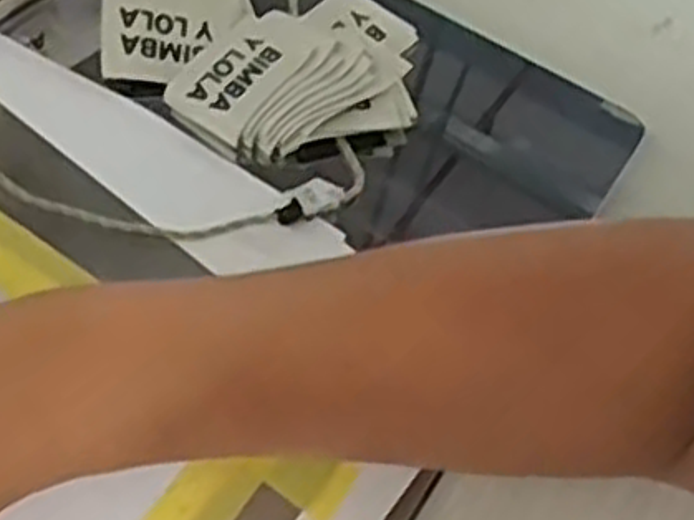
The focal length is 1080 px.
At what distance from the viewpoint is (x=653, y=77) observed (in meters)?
0.51

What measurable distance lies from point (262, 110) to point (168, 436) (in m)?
0.18

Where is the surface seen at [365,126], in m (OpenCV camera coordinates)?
(0.007, -0.055, 0.446)

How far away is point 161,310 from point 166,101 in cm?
16.5

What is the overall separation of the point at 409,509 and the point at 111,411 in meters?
0.12

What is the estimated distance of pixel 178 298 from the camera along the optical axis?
30.4 centimetres

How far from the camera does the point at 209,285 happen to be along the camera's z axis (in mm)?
312

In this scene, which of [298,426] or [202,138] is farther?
[202,138]

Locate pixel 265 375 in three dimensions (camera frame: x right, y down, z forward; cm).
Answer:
(-2.2, 3.1, 29.6)

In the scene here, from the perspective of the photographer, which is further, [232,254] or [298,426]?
[232,254]

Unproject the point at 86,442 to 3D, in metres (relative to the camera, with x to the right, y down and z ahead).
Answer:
(-0.067, 0.047, 0.278)

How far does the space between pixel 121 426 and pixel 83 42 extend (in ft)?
0.81

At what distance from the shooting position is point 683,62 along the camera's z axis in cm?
52.7

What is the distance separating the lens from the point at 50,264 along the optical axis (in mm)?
395

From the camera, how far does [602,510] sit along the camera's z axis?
391mm

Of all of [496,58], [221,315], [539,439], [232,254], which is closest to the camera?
[221,315]

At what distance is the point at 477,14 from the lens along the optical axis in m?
0.51

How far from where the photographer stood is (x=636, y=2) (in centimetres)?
52.9

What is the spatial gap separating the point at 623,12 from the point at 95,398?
1.148ft

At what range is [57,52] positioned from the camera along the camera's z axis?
0.48 metres

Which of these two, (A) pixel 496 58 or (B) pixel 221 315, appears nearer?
(B) pixel 221 315

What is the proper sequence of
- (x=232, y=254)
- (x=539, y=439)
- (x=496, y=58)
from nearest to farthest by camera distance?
1. (x=539, y=439)
2. (x=232, y=254)
3. (x=496, y=58)

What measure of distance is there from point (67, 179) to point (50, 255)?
0.121ft
